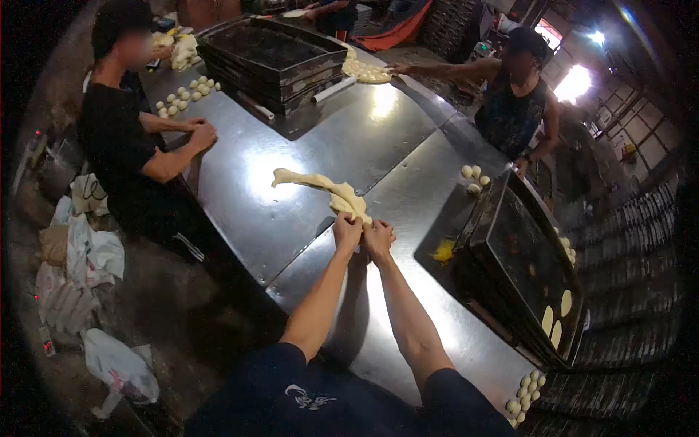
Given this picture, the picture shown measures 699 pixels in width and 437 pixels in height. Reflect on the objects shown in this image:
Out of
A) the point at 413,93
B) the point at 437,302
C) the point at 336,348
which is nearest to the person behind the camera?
the point at 336,348

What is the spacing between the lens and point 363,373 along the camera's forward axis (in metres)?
0.51

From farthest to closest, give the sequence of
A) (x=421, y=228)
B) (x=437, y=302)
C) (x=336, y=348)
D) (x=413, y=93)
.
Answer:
(x=413, y=93), (x=421, y=228), (x=437, y=302), (x=336, y=348)

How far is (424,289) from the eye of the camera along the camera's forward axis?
0.64 meters

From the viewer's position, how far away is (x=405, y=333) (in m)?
0.39

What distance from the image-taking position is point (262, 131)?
2.440 ft

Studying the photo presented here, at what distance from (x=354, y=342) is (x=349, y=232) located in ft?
0.99

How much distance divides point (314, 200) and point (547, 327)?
3.324 ft

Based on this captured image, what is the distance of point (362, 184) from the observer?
72.2cm

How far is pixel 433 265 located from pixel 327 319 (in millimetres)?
402

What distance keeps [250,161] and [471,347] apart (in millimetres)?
976

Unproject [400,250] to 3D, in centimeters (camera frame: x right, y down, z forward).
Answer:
(14.7, 8.0, 65.7)

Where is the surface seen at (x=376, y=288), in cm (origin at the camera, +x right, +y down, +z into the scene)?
(6.9, 18.0, 59.8)

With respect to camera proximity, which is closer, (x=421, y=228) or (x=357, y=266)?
(x=357, y=266)

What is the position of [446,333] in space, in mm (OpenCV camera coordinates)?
(302, 349, 601)

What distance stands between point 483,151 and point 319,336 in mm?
1004

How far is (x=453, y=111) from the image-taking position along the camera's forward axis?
0.97 metres

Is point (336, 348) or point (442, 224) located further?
point (442, 224)

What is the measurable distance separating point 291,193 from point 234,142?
0.33 metres

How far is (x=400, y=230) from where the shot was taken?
679 mm

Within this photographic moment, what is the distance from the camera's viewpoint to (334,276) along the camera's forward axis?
45.8 cm

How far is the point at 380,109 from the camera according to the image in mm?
879

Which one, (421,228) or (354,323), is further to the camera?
(421,228)
